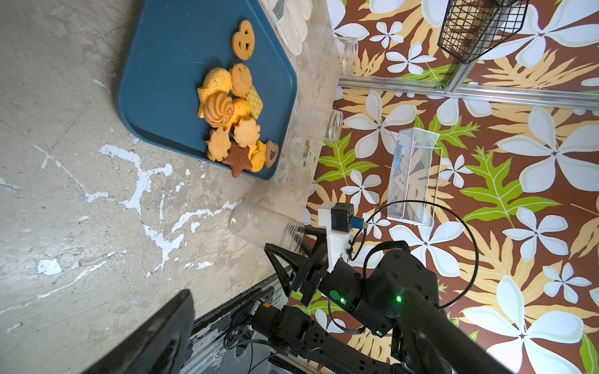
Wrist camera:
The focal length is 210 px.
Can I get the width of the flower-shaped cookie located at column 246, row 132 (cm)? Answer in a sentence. Side to side, the width of the flower-shaped cookie located at column 246, row 132 is about 3.7 centimetres.
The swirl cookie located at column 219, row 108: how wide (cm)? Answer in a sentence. The true width of the swirl cookie located at column 219, row 108 is 3.6 centimetres.
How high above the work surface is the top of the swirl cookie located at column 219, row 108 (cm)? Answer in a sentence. The top of the swirl cookie located at column 219, row 108 is 3.1 centimetres above the work surface.
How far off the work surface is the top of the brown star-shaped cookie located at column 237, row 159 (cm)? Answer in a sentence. Measured up from the work surface, the highest point of the brown star-shaped cookie located at column 237, row 159 is at 3.3 centimetres.
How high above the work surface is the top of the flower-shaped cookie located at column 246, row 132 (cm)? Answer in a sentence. The top of the flower-shaped cookie located at column 246, row 132 is 3.6 centimetres above the work surface.
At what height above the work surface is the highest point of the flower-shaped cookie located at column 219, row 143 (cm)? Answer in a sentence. The top of the flower-shaped cookie located at column 219, row 143 is 1.8 centimetres above the work surface.
